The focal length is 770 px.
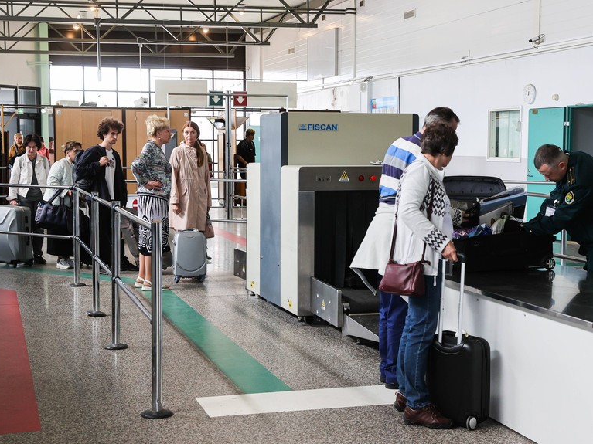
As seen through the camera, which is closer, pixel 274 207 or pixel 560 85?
pixel 274 207

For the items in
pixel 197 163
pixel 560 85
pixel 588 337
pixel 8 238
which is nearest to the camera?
pixel 588 337

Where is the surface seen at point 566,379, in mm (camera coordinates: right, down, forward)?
(1177, 688, 3352)

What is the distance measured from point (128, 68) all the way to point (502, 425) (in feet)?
84.0

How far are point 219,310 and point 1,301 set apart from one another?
2.04m

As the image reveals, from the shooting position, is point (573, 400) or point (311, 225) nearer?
point (573, 400)

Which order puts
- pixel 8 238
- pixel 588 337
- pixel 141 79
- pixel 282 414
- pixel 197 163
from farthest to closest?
pixel 141 79
pixel 8 238
pixel 197 163
pixel 282 414
pixel 588 337

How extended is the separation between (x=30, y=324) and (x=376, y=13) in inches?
554

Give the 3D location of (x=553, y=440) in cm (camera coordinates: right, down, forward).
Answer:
(115, 98, 345)

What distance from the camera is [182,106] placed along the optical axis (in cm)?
1529

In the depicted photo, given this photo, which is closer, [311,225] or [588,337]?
[588,337]

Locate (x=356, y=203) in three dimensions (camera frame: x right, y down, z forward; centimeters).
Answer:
(47, -15, 604)

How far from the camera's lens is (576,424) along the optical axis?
3304mm

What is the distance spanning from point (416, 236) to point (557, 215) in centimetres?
120

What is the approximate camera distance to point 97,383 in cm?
457

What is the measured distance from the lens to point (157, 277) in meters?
3.89

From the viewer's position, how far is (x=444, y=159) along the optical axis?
375 centimetres

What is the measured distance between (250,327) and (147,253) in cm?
171

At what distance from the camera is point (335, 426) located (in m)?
3.86

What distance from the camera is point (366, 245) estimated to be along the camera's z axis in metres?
4.44

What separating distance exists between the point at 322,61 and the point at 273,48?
5.13 meters

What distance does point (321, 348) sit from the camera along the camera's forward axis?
17.8 feet

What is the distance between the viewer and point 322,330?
5983 mm
